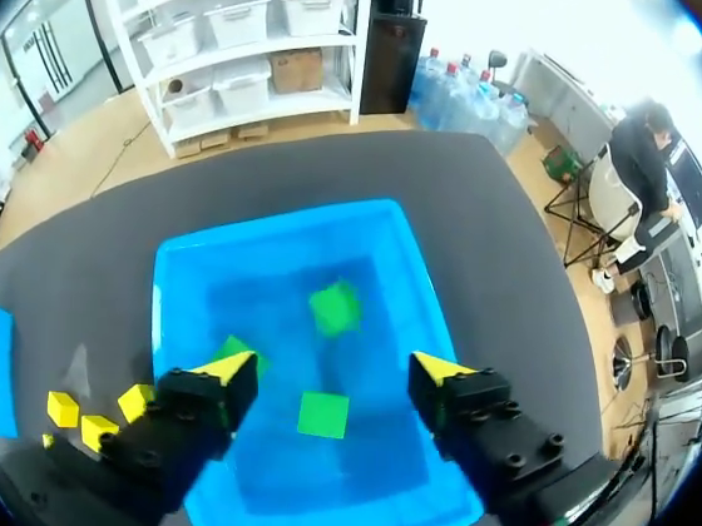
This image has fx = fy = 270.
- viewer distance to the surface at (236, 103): 109.8 cm
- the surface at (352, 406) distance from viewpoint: 17.8 cm
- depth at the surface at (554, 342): 21.0 cm
